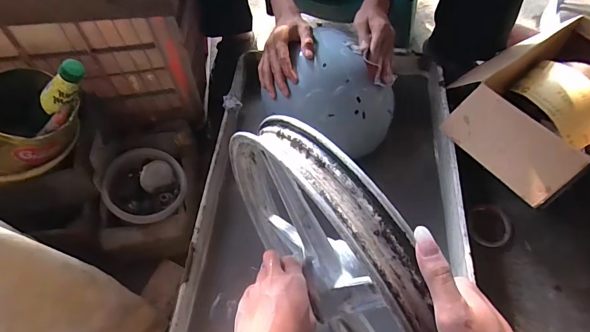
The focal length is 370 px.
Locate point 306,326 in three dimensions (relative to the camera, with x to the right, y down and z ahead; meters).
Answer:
(0.011, 0.160, 0.371)

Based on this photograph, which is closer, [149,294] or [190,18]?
[149,294]

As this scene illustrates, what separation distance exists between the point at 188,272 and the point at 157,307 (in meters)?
0.132

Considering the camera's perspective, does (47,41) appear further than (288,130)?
Yes

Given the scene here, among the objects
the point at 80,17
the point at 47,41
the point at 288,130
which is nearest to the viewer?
the point at 288,130

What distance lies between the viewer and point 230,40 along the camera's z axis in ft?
3.384

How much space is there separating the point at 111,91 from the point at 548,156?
87.1cm

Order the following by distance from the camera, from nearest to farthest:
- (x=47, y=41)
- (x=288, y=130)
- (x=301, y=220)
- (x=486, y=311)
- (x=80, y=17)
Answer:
(x=486, y=311) → (x=288, y=130) → (x=301, y=220) → (x=80, y=17) → (x=47, y=41)

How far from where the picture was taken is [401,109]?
89.9cm

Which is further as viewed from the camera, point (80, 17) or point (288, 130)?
point (80, 17)

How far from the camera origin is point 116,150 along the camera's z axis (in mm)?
784

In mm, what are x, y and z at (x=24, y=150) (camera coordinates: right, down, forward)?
(-435, -24, 598)

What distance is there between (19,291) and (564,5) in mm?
1350

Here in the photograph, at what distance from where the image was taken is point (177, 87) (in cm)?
83.8

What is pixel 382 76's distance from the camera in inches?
27.50

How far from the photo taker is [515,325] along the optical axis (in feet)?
2.306

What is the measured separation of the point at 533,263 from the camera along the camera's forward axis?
2.319ft

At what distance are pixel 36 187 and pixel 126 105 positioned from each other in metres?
0.278

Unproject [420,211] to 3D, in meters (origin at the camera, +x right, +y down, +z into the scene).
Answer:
(0.258, 0.094, 0.767)

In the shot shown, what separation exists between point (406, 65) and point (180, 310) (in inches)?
28.75

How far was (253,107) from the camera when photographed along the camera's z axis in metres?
0.976

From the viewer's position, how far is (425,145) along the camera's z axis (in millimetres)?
838

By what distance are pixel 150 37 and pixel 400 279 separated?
0.645 metres
